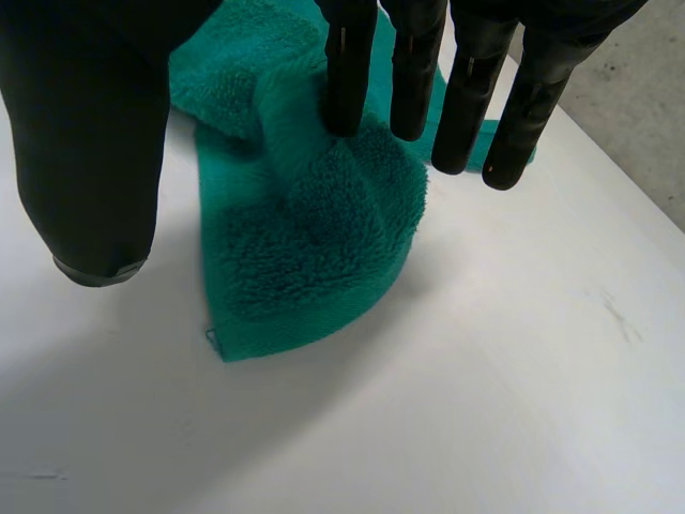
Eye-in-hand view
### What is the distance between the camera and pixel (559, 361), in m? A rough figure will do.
Approx. 0.23 m.

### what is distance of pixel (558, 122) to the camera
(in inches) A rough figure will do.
Approx. 22 in.

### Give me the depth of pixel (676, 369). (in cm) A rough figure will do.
Approx. 30 cm.

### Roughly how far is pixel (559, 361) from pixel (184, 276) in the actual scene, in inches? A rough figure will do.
Approx. 8 in.

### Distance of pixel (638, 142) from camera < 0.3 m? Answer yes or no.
No.

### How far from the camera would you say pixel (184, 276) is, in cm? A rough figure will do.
Approx. 15 cm.

